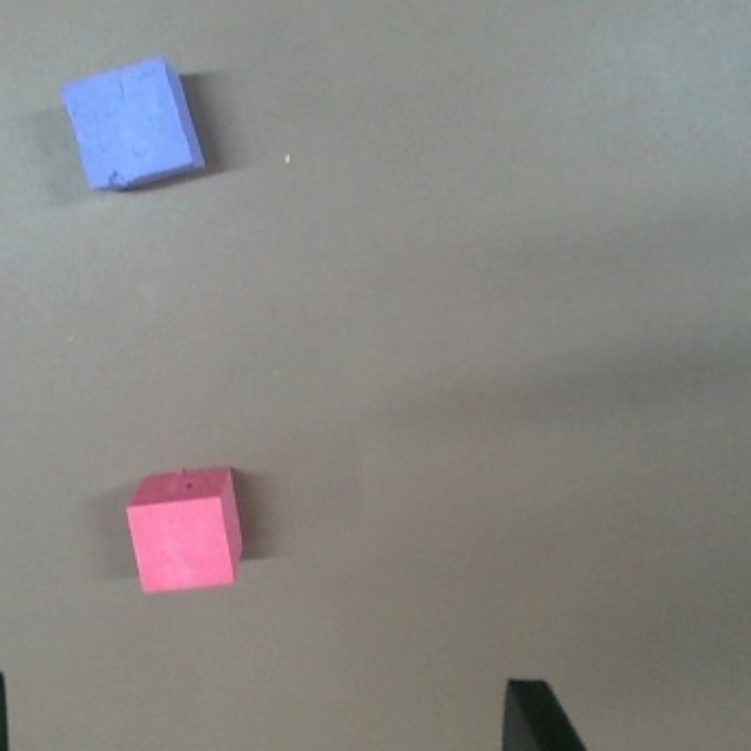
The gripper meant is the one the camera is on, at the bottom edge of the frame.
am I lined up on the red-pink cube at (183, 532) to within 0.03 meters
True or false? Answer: false
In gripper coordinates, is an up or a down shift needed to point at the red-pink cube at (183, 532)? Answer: down
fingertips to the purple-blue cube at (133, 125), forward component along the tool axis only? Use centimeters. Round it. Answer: 33 centimeters
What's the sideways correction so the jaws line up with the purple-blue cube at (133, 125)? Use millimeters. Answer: left 89 millimeters
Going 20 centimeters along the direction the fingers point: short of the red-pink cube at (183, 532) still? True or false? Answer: true
